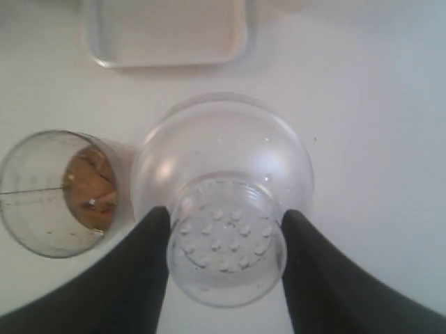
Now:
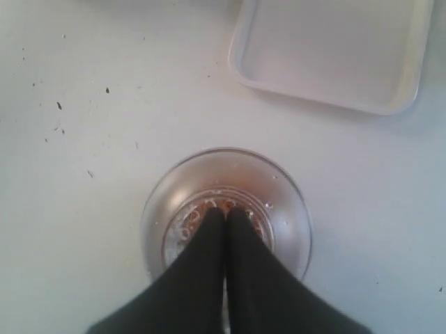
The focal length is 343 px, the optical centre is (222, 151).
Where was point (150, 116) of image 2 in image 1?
[35, 122]
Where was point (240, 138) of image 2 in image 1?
[115, 120]
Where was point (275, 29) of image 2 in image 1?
[120, 17]
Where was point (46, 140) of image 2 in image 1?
out of view
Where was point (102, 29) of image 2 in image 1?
out of view
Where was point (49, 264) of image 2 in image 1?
out of view
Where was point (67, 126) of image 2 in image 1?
out of view
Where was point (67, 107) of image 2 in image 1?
out of view
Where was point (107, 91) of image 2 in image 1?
out of view
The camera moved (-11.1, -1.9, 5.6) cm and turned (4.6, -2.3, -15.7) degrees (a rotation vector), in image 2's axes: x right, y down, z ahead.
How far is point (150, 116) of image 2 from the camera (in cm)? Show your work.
Same point in image 1: (35, 122)
Lens distortion: small
Without the rotation = (35, 122) rotated by (-4.6, 2.3, 15.7) degrees = (65, 103)
Disparity in x = 65 − 150 = -85 px
Pixels from centre = 65 − 222 = -157 px
Depth = (focal length × move right − pixels from centre × move ahead) ÷ disparity = (343 × (-11.1) − (-157) × 5.6) ÷ (-85) = (-3807.3 − (-879.2)) ÷ (-85) = -2928.1 ÷ (-85) = 34.4 cm
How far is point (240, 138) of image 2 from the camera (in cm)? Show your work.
Same point in image 1: (115, 120)
Lens distortion: small
Without the rotation = (115, 120) rotated by (-4.6, 2.3, 15.7) degrees = (139, 122)
Disparity in x = 139 − 240 = -101 px
Pixels from centre = 139 − 222 = -83 px
Depth = (focal length × move right − pixels from centre × move ahead) ÷ disparity = (343 × (-11.1) − (-83) × 5.6) ÷ (-101) = (-3807.3 − (-464.8)) ÷ (-101) = -3342.5 ÷ (-101) = 33.1 cm
